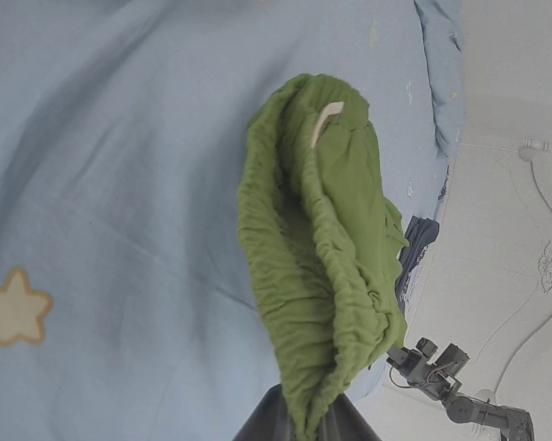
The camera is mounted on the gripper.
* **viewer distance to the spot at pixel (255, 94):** 0.170 m
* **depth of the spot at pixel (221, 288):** 0.175 m
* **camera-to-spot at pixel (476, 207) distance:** 0.944 m
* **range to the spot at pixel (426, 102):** 0.593 m
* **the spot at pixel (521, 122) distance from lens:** 1.049 m
